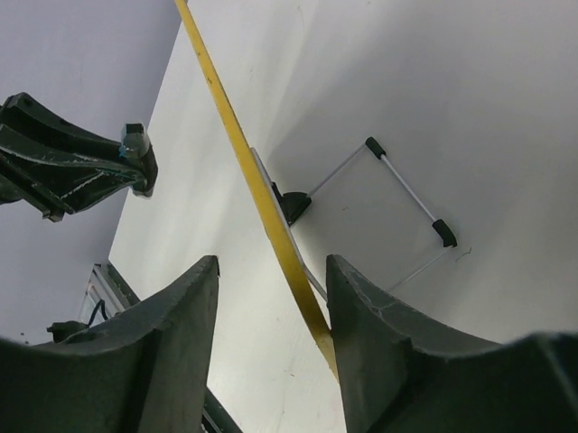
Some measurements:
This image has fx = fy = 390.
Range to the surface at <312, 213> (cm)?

It's about 46.8cm away.

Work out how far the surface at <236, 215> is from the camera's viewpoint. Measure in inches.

It's 22.5in away.

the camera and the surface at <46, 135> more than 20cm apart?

Yes.

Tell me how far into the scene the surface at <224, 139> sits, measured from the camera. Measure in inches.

Looks like 24.8in.

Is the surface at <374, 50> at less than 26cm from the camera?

No.

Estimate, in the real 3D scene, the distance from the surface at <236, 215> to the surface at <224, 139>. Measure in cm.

About 13.8cm apart.

